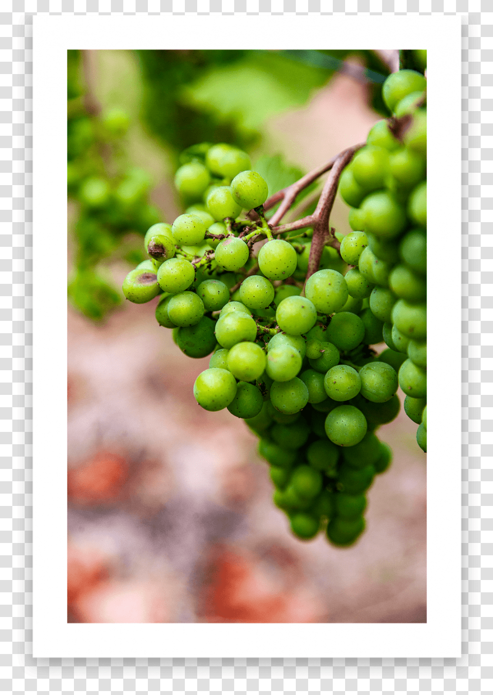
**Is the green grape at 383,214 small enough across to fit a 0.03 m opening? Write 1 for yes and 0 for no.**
1

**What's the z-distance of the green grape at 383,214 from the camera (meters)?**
around 0.190 m

